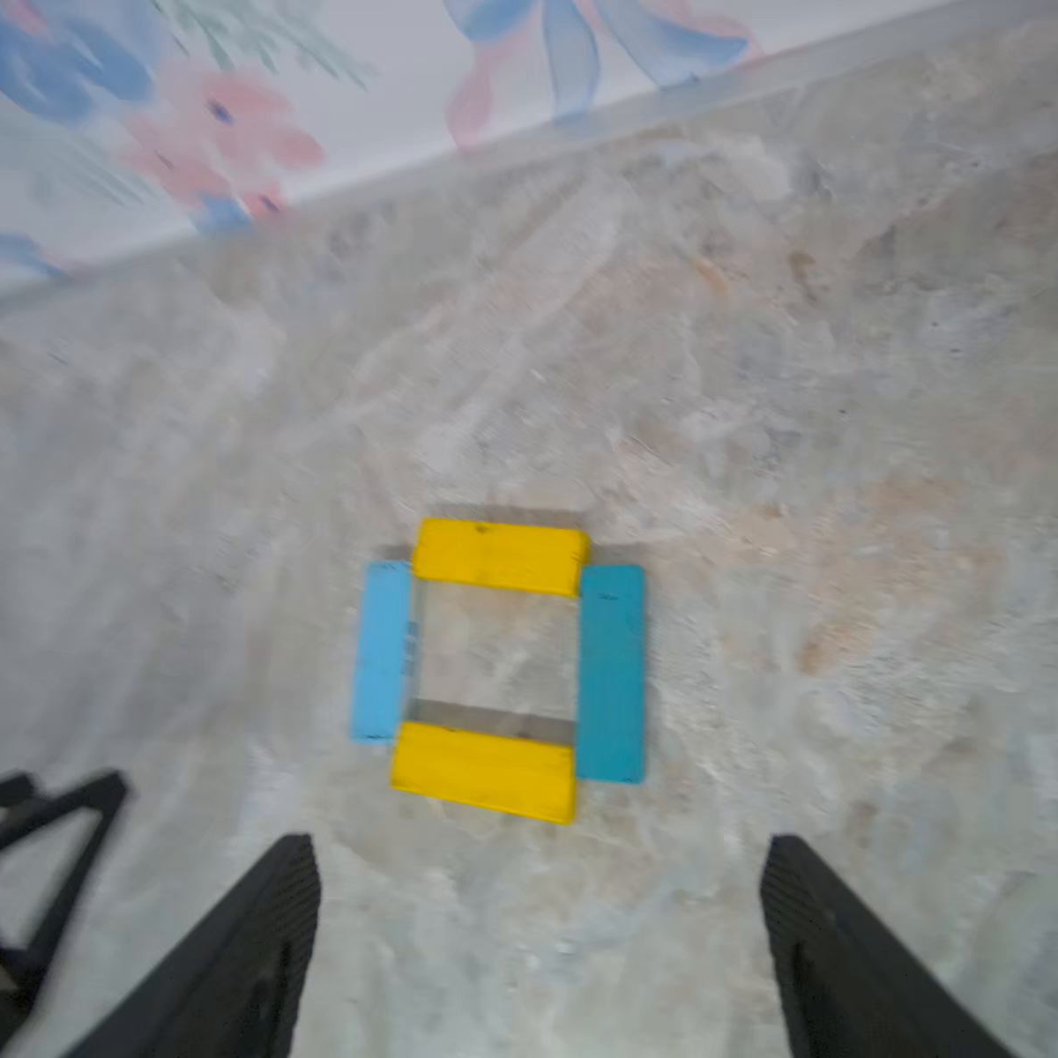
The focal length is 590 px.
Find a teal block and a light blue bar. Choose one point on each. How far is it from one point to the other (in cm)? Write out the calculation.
Teal block: pixel (614, 585), depth ~ 27.6 cm
Light blue bar: pixel (385, 607), depth ~ 31.2 cm
Difference in the image plane ~ 11.7 cm
Depth difference = 31.2 - 27.6 = 3.6 cm
Straight-line distance = sqrt(difference in the image plane**2 + depth difference**2) = sqrt(11.7**2 + 3.6**2) = 12.2 cm
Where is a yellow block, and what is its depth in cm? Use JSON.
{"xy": [497, 773], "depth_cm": 27.2}
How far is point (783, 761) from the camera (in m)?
0.250
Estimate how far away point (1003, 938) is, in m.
0.214
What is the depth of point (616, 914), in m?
0.256
